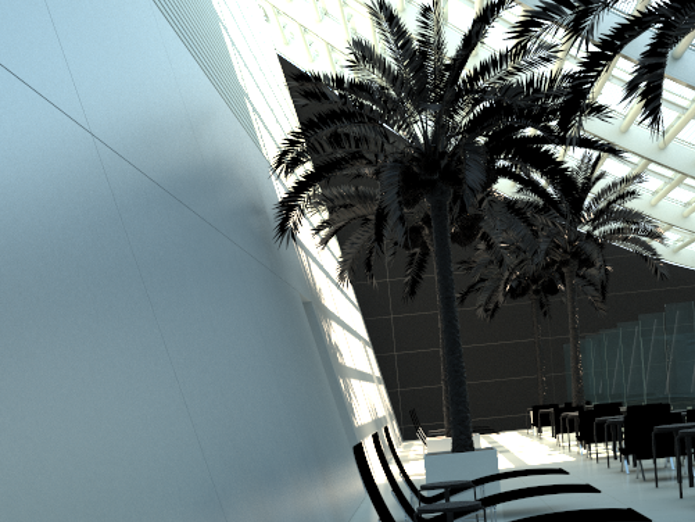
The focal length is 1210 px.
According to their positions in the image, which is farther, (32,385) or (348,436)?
(348,436)

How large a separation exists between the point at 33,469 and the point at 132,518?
1.10m

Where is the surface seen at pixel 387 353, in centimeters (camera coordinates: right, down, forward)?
(135, 307, 4152)

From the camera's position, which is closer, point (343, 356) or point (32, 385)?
point (32, 385)

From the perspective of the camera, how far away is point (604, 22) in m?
23.1

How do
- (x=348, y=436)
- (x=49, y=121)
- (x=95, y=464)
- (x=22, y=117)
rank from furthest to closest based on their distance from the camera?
(x=348, y=436) > (x=49, y=121) > (x=22, y=117) > (x=95, y=464)

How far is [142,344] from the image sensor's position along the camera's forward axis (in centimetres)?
702

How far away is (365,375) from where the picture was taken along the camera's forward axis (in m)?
30.6

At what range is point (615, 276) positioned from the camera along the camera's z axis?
41.3 meters

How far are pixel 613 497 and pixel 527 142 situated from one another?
17.0 ft

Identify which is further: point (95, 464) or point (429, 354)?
point (429, 354)

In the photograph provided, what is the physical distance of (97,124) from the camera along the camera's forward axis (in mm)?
8116

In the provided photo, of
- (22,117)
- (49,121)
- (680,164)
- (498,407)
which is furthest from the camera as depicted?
(498,407)

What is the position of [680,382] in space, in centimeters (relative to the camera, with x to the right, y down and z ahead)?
(596, 210, 2158)

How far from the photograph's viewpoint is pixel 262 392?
36.8ft

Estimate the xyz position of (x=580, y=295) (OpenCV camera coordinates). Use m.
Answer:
(7.82, 1.10, 41.28)

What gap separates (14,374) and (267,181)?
51.3 ft

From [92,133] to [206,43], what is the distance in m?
10.2

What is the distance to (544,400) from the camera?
3783 cm

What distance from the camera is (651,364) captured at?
962 inches

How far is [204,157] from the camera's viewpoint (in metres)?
13.1

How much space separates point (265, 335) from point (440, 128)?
19.8 feet

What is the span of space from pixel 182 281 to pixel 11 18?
2.67 metres
